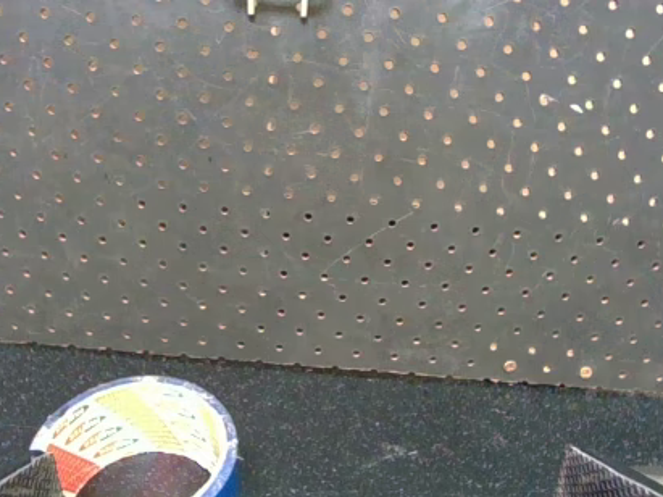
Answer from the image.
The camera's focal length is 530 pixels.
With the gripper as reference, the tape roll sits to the left.
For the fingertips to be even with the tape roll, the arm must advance 13.7 centimeters.
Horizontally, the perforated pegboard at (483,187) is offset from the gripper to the right.
